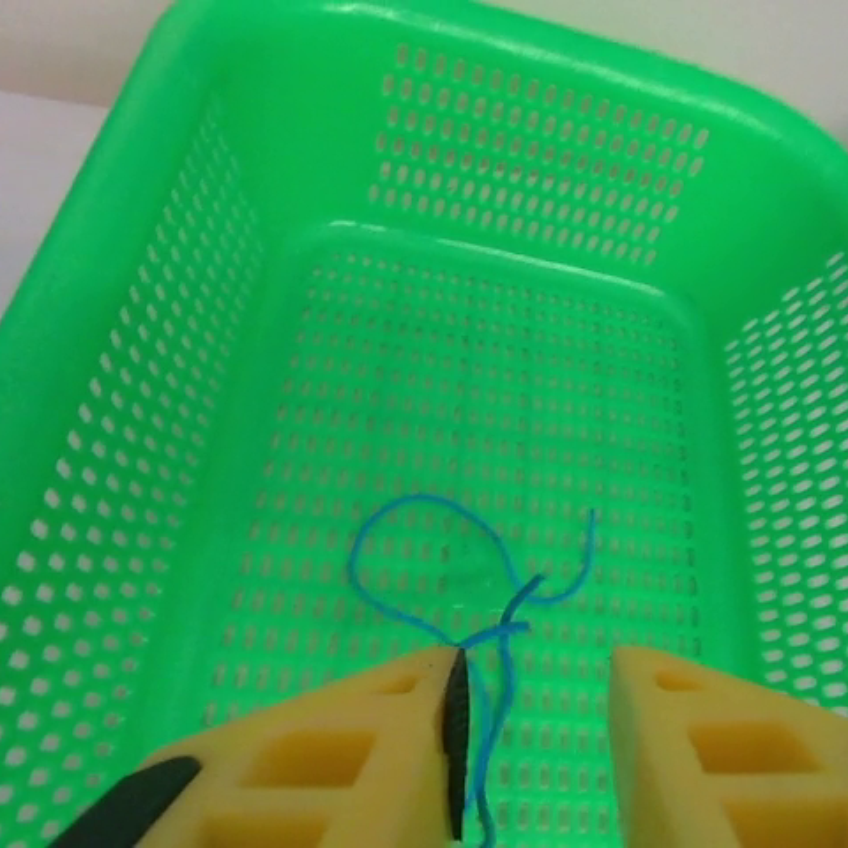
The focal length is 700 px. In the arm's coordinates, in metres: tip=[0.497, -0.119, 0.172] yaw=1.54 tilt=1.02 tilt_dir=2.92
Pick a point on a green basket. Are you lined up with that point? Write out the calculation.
Green basket: pixel (543, 151)
Where the gripper would land if lowered vertically: (399, 772)
Error right in the picture: about 0.030 m
Error up in the picture: about 0.225 m
Picture right, in the arm's axes = (cos(yaw), sin(yaw)) = (cos(1.54), sin(1.54)) = (0.031, 1.000)
Picture up, in the arm's axes = (-sin(yaw), cos(yaw)) = (-1.000, 0.031)
Move = error right * picture right + error up * picture up = 0.030 * (0.031, 1.000) + 0.225 * (-1.000, 0.031) = (-0.224, 0.037) m
Goal = tip + move = (0.497, -0.119) + (-0.224, 0.037) = (0.273, -0.082) m
Length of the move = sqrt((-0.224)^2 + 0.037^2) = 0.227 m
Lined up (within 0.02 m)? 0.227 >= 0.02, so no
